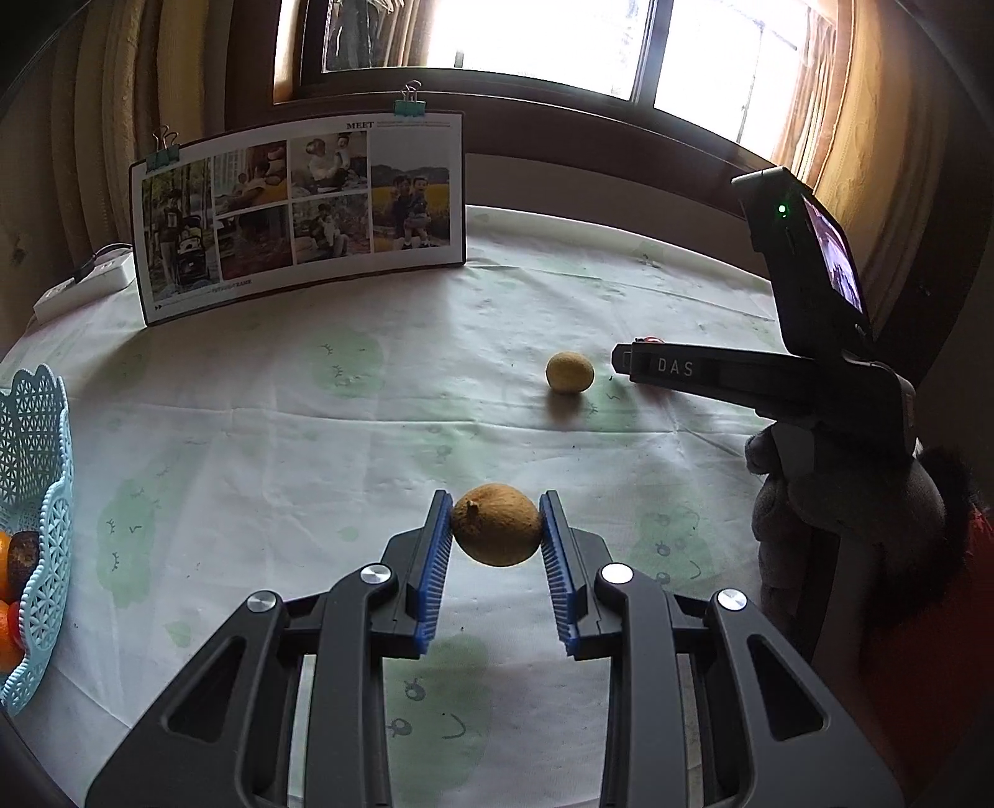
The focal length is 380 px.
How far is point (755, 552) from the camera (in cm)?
15.4
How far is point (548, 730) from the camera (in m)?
0.096
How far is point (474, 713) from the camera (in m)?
0.098
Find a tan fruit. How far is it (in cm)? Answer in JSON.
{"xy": [495, 523], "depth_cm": 10.7}
